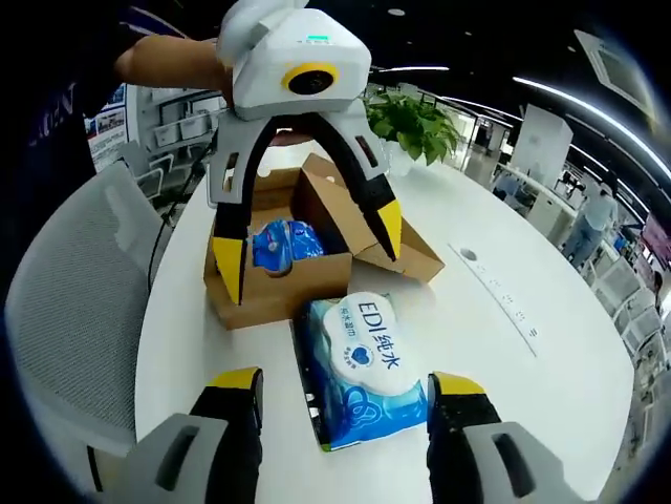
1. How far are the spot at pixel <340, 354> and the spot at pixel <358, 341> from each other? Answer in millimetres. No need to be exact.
20 mm.
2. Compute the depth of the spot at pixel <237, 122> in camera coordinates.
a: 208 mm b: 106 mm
b
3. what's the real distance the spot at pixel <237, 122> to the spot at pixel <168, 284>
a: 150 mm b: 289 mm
b
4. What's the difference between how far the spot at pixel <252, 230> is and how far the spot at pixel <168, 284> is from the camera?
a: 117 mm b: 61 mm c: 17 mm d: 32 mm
a
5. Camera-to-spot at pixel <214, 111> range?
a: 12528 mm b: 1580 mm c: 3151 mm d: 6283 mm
b
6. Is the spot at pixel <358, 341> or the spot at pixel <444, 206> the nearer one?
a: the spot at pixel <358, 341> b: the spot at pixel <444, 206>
a
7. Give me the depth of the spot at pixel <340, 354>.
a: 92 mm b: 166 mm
b
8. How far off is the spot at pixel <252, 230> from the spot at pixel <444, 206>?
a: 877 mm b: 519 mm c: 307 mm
b
